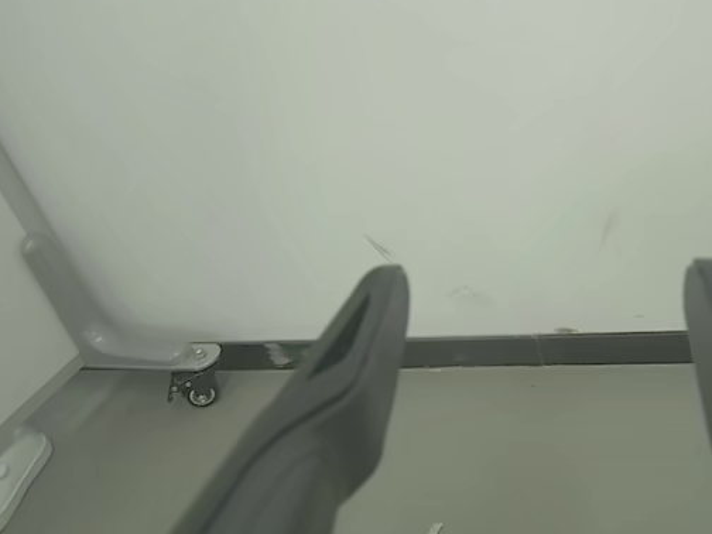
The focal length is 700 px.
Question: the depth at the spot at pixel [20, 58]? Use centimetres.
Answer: 85.9

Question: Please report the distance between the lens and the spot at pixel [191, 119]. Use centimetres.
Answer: 81.5

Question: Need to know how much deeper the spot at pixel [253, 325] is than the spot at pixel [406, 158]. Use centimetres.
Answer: 24.0

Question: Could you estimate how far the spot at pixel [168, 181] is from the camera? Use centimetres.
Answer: 88.2

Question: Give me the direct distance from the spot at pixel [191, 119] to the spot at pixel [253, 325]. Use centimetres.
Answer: 29.0

